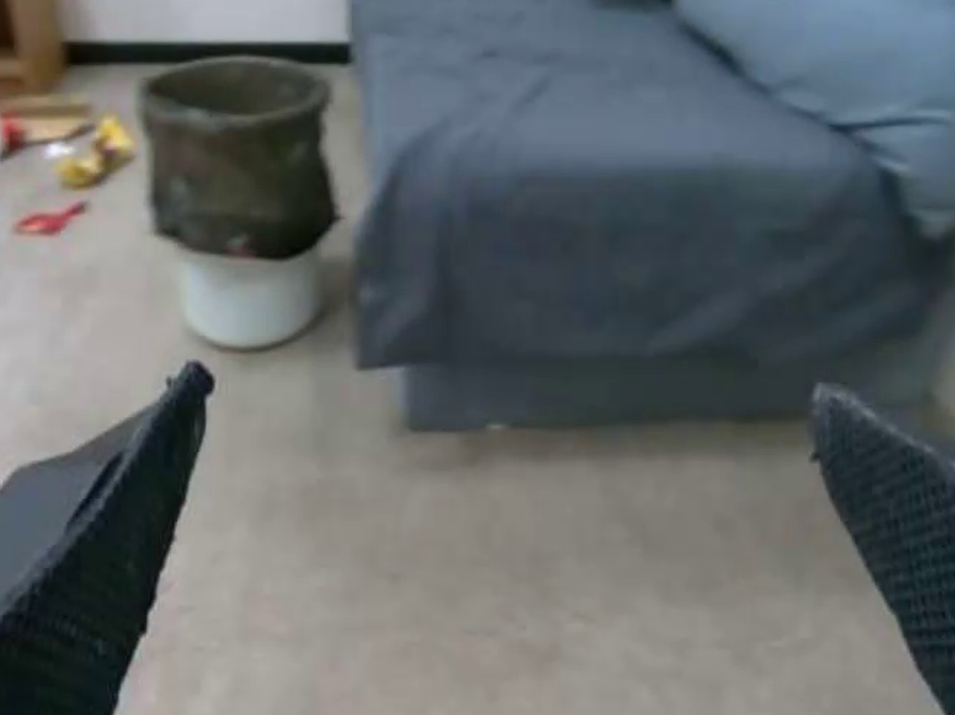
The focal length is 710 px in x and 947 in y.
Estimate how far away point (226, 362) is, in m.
0.978
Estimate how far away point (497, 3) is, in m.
1.219
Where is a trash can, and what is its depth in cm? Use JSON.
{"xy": [240, 182], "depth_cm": 88.4}
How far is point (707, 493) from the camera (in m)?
0.830
